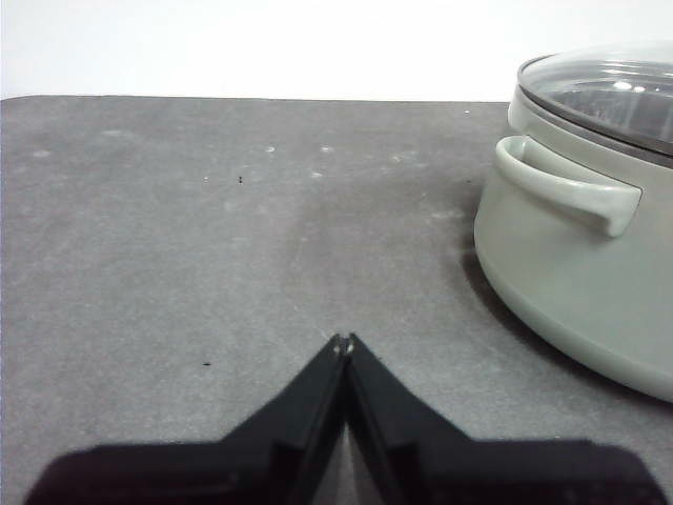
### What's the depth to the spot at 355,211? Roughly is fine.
426 millimeters

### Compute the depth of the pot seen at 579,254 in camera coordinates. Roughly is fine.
235 millimeters

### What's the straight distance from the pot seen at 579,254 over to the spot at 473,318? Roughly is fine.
95 millimeters

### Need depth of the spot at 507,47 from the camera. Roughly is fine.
705 millimeters

